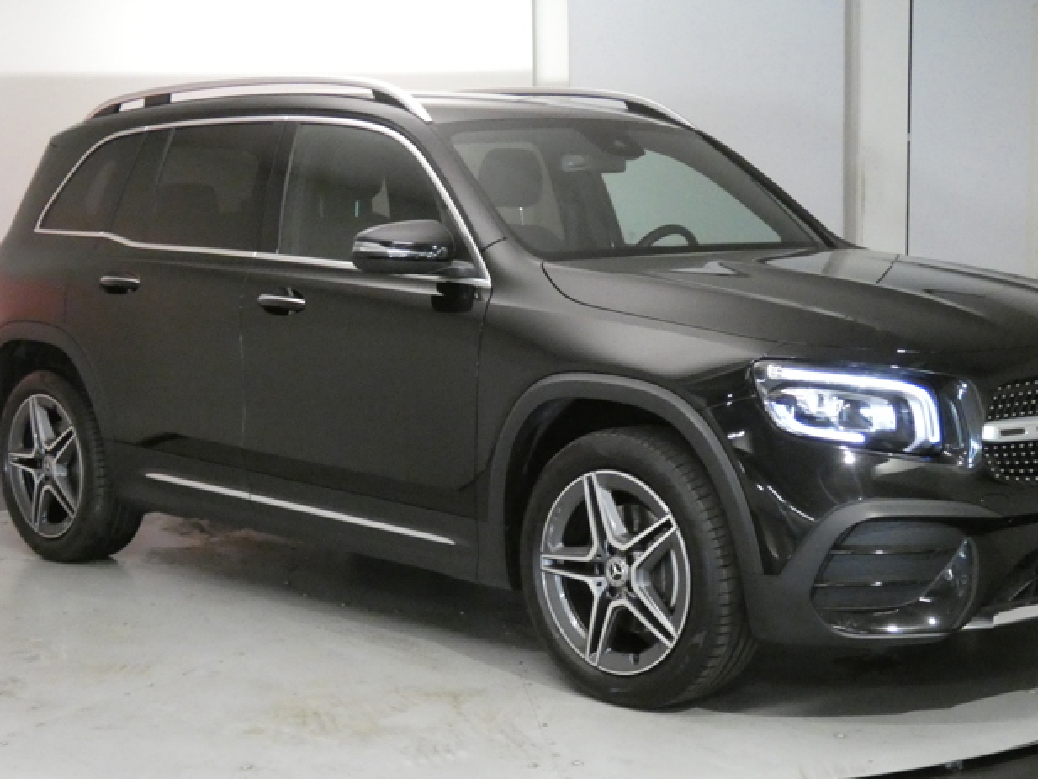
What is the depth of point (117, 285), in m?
6.01
